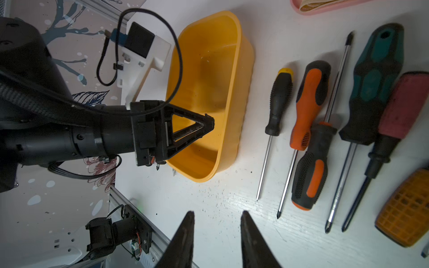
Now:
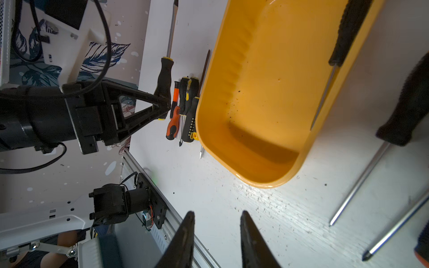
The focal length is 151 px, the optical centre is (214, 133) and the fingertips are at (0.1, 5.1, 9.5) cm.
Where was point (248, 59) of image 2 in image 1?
[195, 93]
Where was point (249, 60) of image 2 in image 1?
[196, 94]
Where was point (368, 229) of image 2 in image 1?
[277, 195]
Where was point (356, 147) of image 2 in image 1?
[260, 142]
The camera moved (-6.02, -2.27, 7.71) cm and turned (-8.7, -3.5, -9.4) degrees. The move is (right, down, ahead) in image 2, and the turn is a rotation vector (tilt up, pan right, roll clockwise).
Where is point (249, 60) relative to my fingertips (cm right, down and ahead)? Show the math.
In image 1: (196, 94)
Lens distortion: small
With the camera's turn undone = (196, 94) rotated by (8.7, 3.5, 9.4) degrees = (213, 67)
Shift in x = 213 − 249 = -36 px
Pixels from centre = 213 − 214 = -1 px
Depth = (focal length × move right − pixels from centre × move ahead) / shift = (151 × (-6.02) − (-1) × 7.71) / (-36) = (-909.02 − (-7.71)) / (-36) = -901.31 / (-36) = 25.0 cm
Right of the camera ≈ 5.9 cm
Down from the camera ≈ -11.3 cm
From the fingertips = (right, down, depth) − fingertips = (5.9, -11.3, 25.0) − (0.1, 5.1, 9.5) = (5.8, -16.4, 15.5) cm
Would closing now pinch that exact spot? no
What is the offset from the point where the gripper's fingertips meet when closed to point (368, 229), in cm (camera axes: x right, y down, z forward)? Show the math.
In image 1: (277, 195)
Lens distortion: small
With the camera's turn undone = (277, 195) rotated by (8.7, 3.5, 9.4) degrees = (275, 181)
Shift in x = 275 − 368 = -93 px
Pixels from centre = 275 − 214 = 61 px
Depth = (focal length × move right − pixels from centre × move ahead) / shift = (151 × (-6.02) − 61 × 7.71) / (-93) = (-909.02 − 470.31) / (-93) = -1379.33 / (-93) = 14.8 cm
Right of the camera ≈ 15.2 cm
Down from the camera ≈ 8.9 cm
From the fingertips = (right, down, depth) − fingertips = (15.2, 8.9, 14.8) − (0.1, 5.1, 9.5) = (15.1, 3.8, 5.3) cm
Would closing now pinch that exact spot? no
